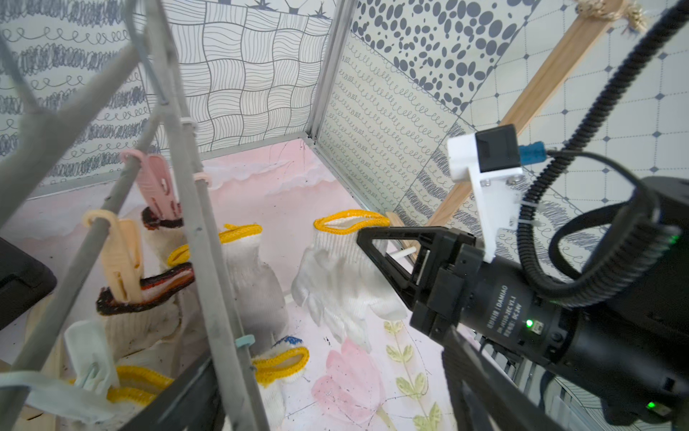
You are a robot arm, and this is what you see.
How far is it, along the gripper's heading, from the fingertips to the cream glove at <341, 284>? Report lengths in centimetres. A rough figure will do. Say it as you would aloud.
Fourteen centimetres.
